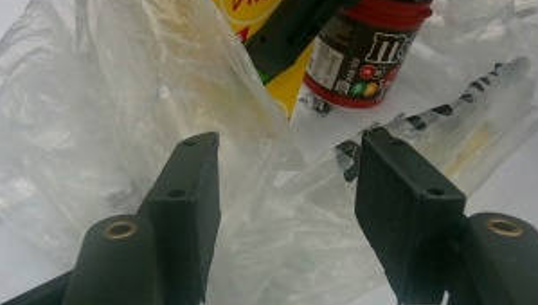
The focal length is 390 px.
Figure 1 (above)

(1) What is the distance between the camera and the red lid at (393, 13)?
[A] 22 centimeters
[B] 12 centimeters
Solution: [A]
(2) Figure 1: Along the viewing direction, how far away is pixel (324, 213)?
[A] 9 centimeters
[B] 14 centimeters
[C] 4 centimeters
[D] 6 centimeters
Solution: [B]
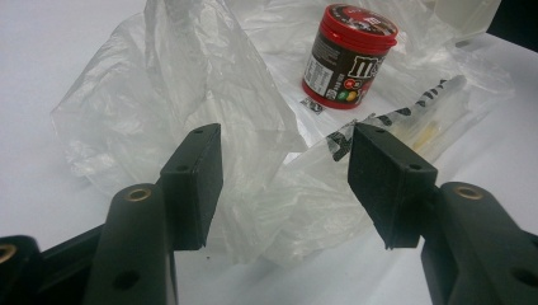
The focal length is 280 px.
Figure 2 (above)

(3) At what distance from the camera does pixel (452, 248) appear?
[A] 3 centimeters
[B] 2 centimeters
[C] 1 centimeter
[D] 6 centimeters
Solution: [D]
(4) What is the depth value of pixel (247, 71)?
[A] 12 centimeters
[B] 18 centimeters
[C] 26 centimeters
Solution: [A]
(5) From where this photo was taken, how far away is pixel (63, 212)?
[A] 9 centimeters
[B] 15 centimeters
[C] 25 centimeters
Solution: [B]
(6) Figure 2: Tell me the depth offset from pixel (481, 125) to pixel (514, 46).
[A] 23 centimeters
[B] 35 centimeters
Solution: [A]
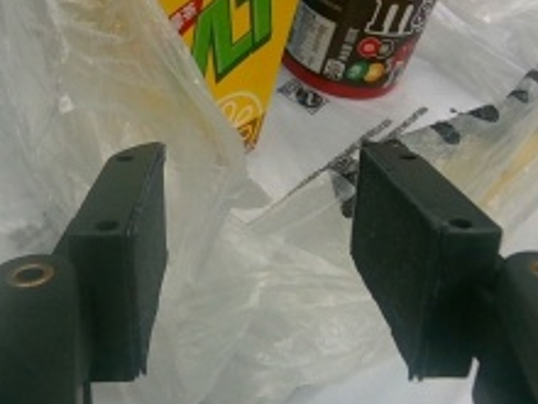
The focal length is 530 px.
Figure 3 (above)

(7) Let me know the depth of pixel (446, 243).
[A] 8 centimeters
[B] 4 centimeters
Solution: [A]
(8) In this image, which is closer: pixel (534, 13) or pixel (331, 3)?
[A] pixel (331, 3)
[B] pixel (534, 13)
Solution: [A]
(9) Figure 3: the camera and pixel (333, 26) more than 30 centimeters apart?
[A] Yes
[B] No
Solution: [B]
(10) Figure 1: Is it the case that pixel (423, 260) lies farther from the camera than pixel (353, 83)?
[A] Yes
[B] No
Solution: [B]
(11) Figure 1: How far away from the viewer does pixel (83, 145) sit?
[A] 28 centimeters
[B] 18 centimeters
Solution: [B]
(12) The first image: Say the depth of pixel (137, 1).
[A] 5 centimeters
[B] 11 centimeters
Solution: [B]
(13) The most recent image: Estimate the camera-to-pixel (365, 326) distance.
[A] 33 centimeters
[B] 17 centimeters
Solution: [B]
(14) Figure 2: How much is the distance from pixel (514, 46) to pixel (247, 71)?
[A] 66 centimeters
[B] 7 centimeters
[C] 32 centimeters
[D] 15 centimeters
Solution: [A]
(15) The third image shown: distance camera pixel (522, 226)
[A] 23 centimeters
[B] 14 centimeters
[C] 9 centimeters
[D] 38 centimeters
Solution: [A]
